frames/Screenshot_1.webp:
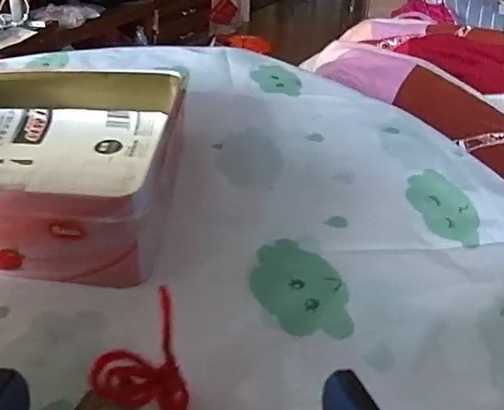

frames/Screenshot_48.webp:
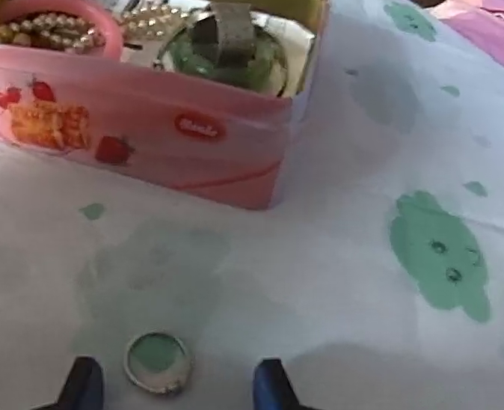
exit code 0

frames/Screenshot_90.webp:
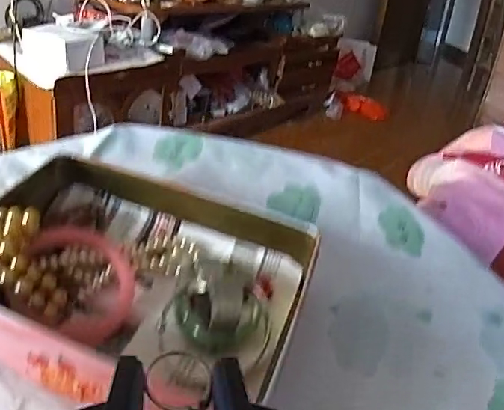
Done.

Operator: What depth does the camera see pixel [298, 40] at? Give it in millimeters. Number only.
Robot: 1798
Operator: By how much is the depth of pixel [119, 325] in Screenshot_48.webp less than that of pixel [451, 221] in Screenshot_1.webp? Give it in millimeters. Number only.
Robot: 127
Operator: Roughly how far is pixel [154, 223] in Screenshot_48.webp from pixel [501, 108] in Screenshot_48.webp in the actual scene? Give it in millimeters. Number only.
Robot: 241
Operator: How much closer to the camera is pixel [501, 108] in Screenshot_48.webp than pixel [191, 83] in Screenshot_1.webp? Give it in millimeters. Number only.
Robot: 107
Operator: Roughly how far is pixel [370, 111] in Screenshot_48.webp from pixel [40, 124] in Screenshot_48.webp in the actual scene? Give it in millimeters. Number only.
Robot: 162
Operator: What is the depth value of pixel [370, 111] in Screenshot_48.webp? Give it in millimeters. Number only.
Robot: 236
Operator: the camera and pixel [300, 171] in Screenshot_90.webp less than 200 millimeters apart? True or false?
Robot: false
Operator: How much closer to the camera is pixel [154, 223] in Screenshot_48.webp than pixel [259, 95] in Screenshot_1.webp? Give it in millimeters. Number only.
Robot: 207
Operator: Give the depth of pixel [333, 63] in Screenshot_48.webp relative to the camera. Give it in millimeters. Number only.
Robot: 265
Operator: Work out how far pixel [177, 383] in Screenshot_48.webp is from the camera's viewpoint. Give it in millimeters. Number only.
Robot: 121
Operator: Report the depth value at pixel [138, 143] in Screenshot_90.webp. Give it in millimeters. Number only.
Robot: 412
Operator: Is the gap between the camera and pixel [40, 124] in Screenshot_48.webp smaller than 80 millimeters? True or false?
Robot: false
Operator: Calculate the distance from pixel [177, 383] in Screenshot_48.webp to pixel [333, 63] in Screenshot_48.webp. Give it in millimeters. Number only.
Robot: 210
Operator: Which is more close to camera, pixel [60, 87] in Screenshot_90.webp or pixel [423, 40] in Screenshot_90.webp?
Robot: pixel [60, 87] in Screenshot_90.webp
